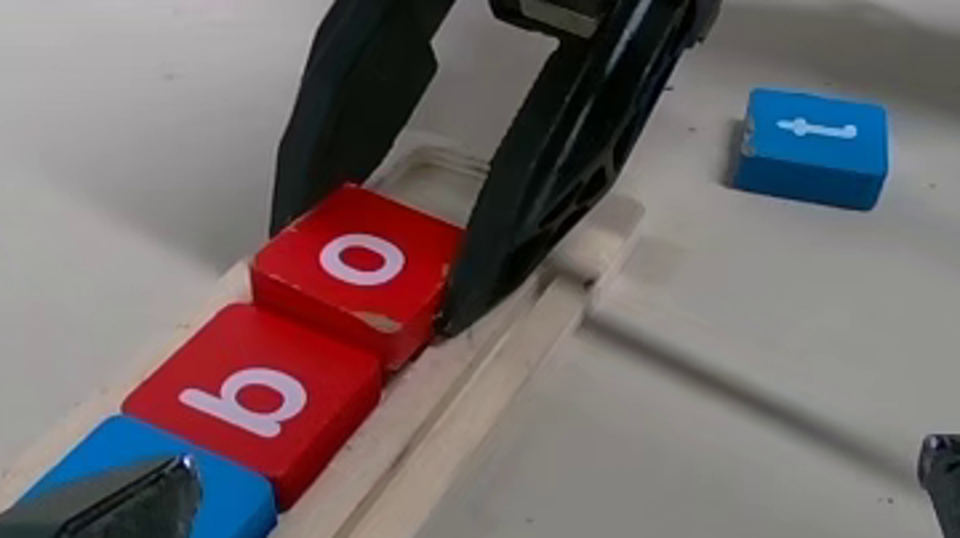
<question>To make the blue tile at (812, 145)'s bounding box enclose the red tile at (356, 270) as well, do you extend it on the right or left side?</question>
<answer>Left</answer>
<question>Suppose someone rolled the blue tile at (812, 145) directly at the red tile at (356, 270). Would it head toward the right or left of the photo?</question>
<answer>Left</answer>
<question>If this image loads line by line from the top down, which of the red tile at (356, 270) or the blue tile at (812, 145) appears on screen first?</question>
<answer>The blue tile</answer>
